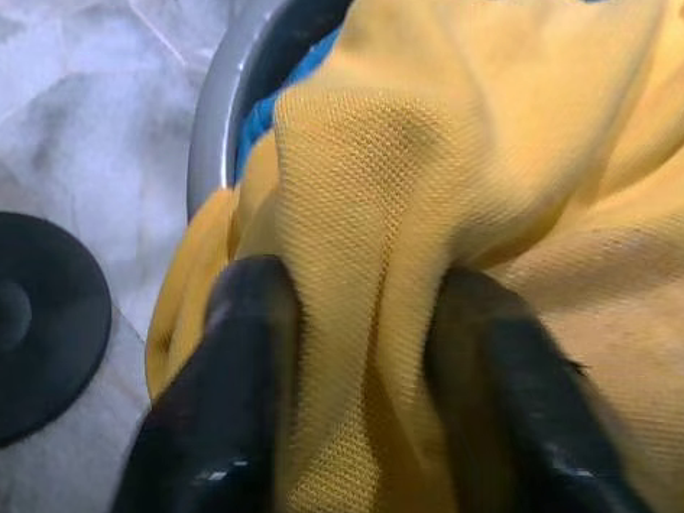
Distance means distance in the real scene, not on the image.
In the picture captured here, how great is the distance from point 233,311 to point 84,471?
27.84 inches

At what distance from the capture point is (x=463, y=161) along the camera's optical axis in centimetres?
8.8

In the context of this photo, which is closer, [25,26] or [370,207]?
[370,207]

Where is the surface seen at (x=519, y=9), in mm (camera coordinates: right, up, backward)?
(41, 57, -136)

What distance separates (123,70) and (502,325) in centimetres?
97.1

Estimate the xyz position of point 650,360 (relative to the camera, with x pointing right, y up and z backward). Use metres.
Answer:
(0.048, -0.016, -0.093)

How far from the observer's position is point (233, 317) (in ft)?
0.231

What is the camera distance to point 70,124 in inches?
34.02

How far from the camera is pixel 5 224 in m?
0.779

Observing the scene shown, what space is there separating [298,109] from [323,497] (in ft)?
0.195

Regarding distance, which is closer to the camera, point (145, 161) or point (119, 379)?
point (119, 379)

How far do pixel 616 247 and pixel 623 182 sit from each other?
0.070 ft

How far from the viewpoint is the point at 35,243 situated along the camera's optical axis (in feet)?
2.547

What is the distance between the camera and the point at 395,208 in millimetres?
88

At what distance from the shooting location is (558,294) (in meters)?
0.101

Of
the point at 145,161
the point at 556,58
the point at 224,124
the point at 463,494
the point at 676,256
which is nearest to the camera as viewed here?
the point at 463,494

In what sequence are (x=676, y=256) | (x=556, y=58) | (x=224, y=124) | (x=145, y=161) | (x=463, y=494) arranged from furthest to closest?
(x=145, y=161) → (x=224, y=124) → (x=556, y=58) → (x=676, y=256) → (x=463, y=494)

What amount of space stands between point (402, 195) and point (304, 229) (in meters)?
0.016

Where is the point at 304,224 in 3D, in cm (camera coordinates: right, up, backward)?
(-0.5, 0.5, -8.4)

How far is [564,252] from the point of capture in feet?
0.337

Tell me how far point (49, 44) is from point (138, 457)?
1.019m

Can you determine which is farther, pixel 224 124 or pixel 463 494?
pixel 224 124

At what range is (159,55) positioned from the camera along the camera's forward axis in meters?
0.942
